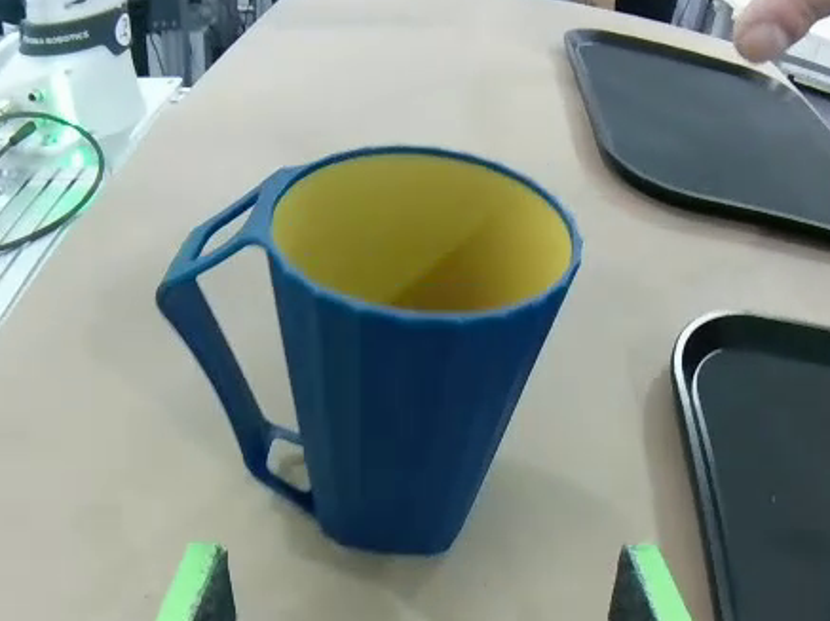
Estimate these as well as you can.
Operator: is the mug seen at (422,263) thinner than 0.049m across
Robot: No
